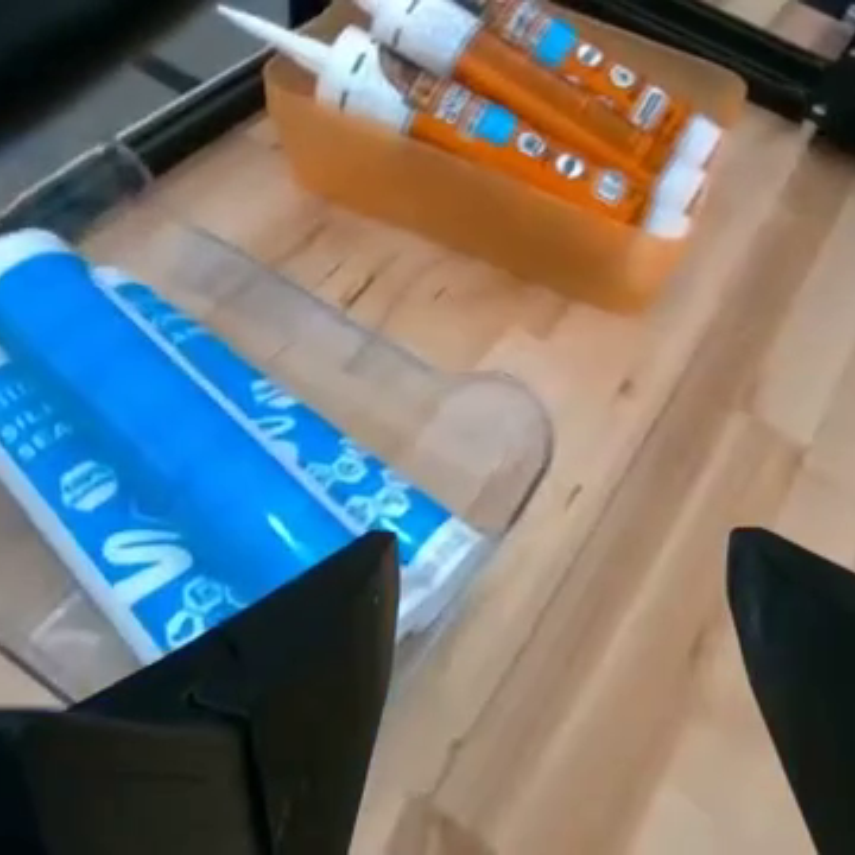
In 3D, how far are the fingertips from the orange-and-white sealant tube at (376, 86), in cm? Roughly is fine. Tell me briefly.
The fingertips are 38cm from the orange-and-white sealant tube at (376, 86).

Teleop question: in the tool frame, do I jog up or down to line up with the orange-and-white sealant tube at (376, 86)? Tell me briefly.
You'd move up.

